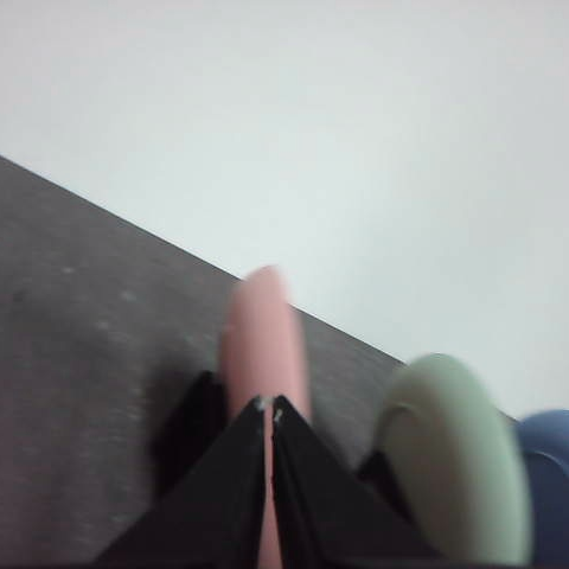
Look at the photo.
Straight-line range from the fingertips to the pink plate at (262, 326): 170 mm.
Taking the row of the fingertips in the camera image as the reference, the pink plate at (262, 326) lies above it.
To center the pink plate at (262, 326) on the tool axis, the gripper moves 4 mm left and 53 mm down.
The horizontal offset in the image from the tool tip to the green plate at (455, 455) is 116 mm right.
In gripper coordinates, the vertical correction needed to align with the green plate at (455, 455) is 148 mm down.
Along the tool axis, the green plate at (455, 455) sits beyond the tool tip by 175 mm.
